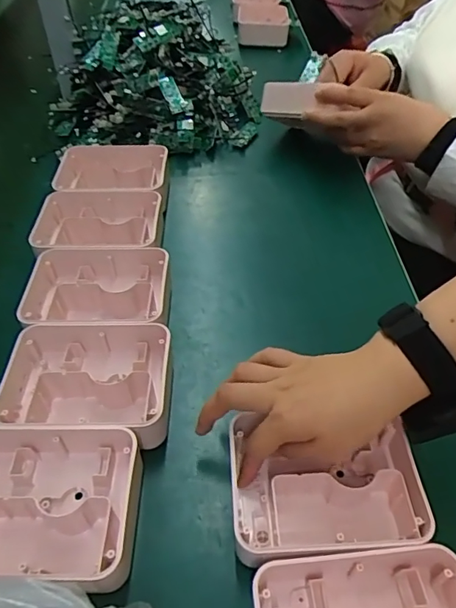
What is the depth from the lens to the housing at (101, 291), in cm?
46.9
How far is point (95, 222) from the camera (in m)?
0.51
